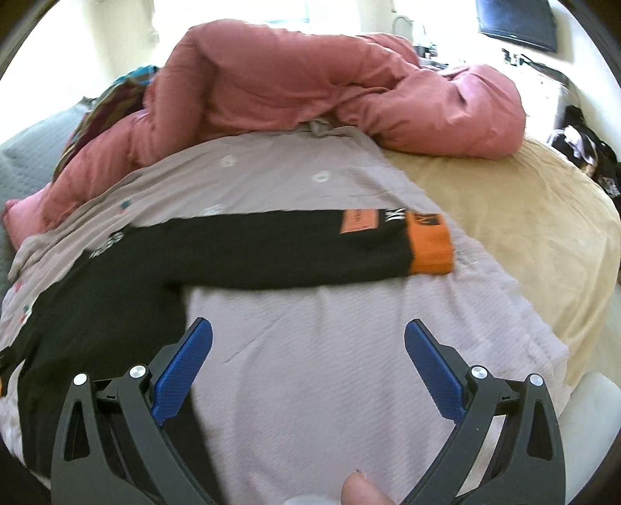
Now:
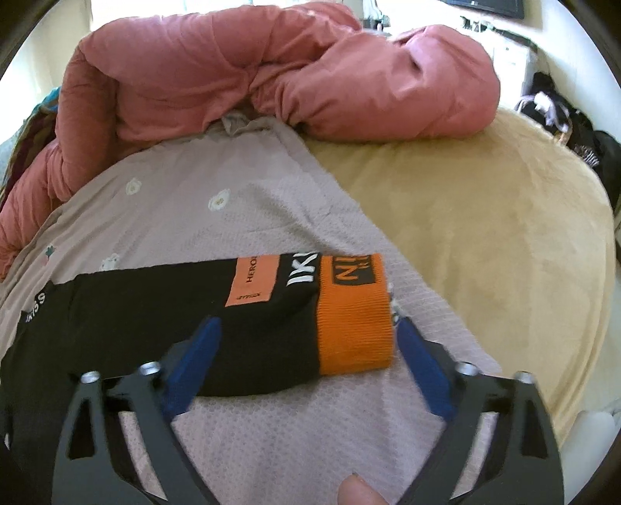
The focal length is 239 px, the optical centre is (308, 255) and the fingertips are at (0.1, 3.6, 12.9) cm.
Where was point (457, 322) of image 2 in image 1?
[488, 255]
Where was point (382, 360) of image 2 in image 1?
[448, 264]
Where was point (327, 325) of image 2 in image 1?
[414, 240]
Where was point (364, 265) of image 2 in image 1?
[432, 217]
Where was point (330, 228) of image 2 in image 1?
[408, 199]
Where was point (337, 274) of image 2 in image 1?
[417, 219]
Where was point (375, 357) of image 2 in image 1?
[444, 261]
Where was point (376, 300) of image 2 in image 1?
[442, 233]
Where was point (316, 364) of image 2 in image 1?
[409, 259]
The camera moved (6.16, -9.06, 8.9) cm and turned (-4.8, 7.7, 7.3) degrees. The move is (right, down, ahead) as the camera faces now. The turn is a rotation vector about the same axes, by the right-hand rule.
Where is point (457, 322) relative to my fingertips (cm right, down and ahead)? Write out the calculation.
Match in image 1: (488, 255)
Lens distortion: too large to triangulate
Estimated depth ≈ 14.6 cm
Right of the camera ≈ 10.9 cm
Down from the camera ≈ 4.9 cm
Offset = (right, down, depth) - fingertips = (10.9, 4.9, 14.6) - (0.1, 3.6, 12.9) = (10.8, 1.3, 1.7) cm
Between the fingers? no
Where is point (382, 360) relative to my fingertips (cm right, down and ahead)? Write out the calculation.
Match in image 1: (448, 264)
Lens distortion: too large to triangulate
Estimated depth ≈ 13.5 cm
Right of the camera ≈ 4.7 cm
Down from the camera ≈ 6.6 cm
Offset = (right, down, depth) - fingertips = (4.7, 6.6, 13.5) - (0.1, 3.6, 12.9) = (4.6, 3.0, 0.6) cm
Between the fingers? no
